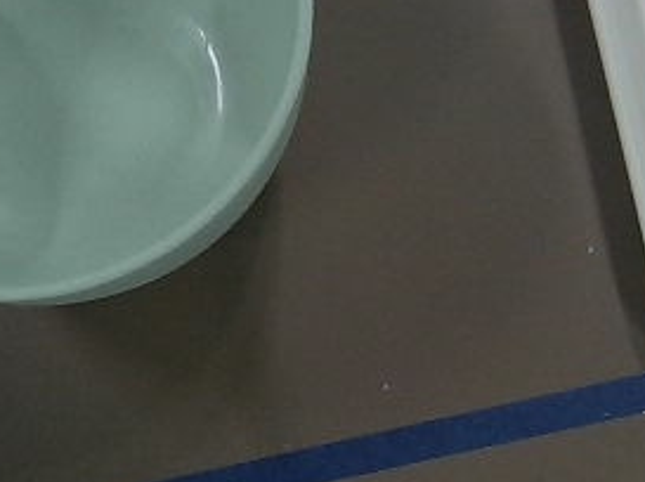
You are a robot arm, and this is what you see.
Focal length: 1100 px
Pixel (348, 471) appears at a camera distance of 28.1 centimeters.
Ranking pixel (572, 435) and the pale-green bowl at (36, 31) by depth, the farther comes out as the pale-green bowl at (36, 31).
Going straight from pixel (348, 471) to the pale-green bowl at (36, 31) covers 15.0 centimeters.
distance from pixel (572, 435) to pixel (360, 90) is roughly 11.2 centimeters
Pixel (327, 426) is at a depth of 28.6 centimeters.
